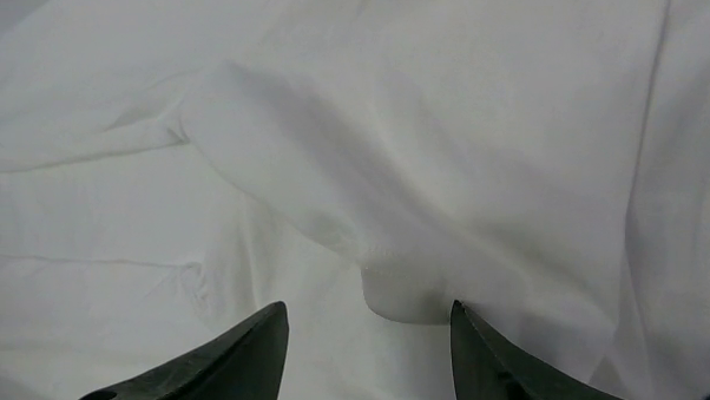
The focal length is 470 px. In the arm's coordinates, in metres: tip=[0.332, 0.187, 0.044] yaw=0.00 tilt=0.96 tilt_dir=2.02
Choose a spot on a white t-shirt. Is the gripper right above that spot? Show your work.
White t-shirt: at (403, 290)
Going straight down, the gripper lands at: (408, 305)
Error right in the image ≈ -0.002 m
Error up in the image ≈ 0.005 m
Image right, in the arm's axes = (cos(yaw), sin(yaw)) = (cos(0.00), sin(0.00)) = (1.000, 0.000)
Image up, in the arm's axes = (-sin(yaw), cos(yaw)) = (0.000, 1.000)
Move = error right × image right + error up × image up = -0.002 × (1.000, 0.000) + 0.005 × (0.000, 1.000) = (-0.002, 0.005) m
Goal = tip + move = (0.332, 0.187) + (-0.002, 0.005) = (0.330, 0.192) m
Distance to move = √((-0.002)² + 0.005²) = 0.005 m
Lined up (within 0.02 m)? 0.005 < 0.02, so yes
